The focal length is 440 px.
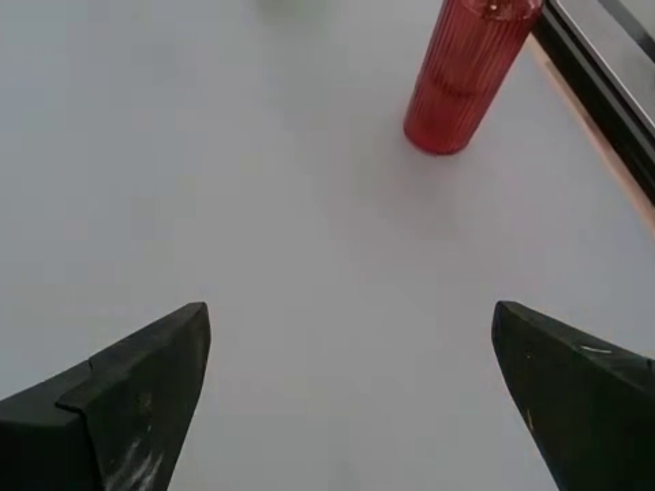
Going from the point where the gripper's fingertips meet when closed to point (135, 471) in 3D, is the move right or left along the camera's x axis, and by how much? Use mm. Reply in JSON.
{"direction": "left", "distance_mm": 37}

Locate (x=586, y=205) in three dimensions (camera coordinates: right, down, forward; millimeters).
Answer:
(184, -29, 319)

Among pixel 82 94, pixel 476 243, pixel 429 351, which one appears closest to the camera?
pixel 429 351

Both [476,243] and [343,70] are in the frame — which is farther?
[343,70]

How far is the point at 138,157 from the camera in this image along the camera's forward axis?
0.31 m

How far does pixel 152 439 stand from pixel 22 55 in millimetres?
399

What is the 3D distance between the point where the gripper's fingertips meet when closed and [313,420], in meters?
0.16

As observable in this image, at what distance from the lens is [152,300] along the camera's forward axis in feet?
0.88

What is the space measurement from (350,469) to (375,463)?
15 mm

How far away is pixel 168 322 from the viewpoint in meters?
0.09

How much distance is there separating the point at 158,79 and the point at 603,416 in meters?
0.36

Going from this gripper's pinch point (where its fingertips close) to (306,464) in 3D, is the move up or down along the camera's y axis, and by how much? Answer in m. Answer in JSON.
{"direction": "down", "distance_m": 0.099}

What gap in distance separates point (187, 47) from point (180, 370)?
1.144 feet

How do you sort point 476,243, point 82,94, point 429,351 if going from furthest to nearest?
point 82,94, point 476,243, point 429,351

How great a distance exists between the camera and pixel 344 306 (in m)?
0.28

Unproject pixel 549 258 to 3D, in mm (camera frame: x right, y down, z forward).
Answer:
(148, 9, 299)

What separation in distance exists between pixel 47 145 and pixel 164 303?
0.518 feet

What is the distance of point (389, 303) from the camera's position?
279 mm

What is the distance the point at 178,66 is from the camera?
35.4 centimetres

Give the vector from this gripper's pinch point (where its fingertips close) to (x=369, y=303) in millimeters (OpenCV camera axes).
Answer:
(19, 17, 169)

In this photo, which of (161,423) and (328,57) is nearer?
(161,423)

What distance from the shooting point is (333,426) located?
0.25 m

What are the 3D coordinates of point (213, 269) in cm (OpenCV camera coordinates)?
(-7.3, 1.5, 28.1)

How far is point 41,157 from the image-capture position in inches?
12.17

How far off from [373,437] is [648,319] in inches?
7.56

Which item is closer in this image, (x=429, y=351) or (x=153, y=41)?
(x=429, y=351)

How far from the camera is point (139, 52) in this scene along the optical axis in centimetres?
35.8
